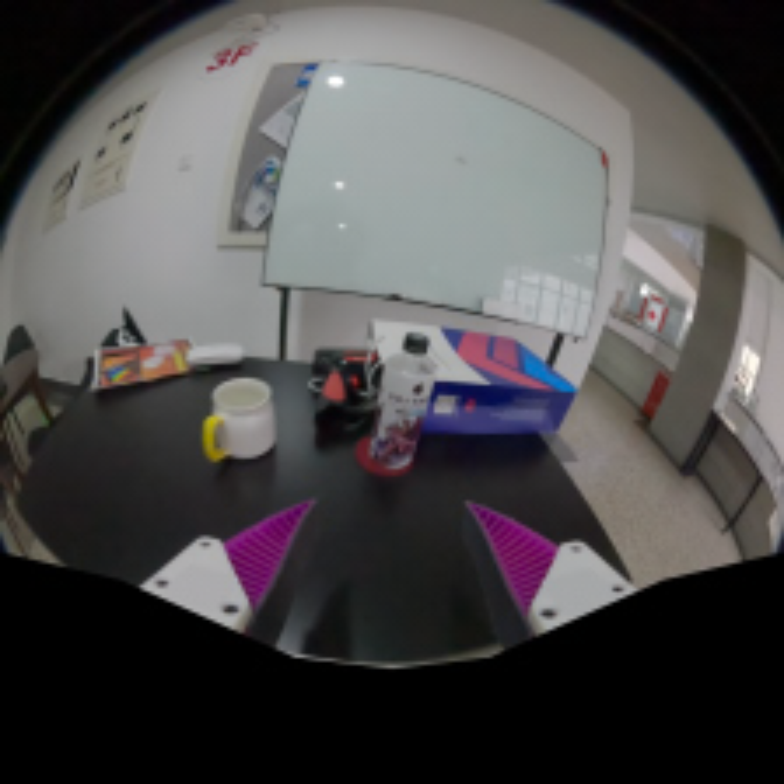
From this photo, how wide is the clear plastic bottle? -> 6.1 cm.
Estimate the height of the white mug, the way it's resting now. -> 8.5 cm.
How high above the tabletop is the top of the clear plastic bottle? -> 18.3 cm.
